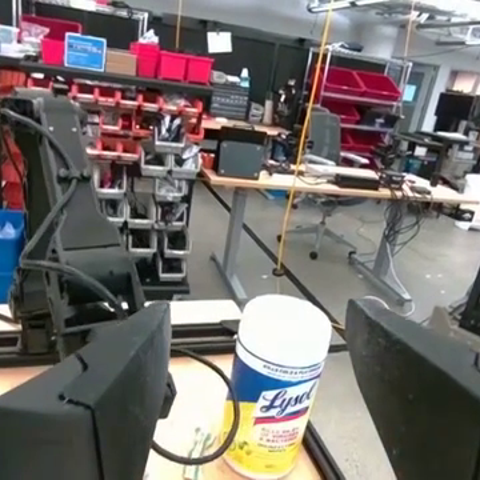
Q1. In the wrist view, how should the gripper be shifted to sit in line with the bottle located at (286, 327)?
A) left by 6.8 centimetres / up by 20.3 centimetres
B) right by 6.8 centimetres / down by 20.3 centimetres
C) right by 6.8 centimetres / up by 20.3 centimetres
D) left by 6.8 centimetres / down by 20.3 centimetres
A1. B

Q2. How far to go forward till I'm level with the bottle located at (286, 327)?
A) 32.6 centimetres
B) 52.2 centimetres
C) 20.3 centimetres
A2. A

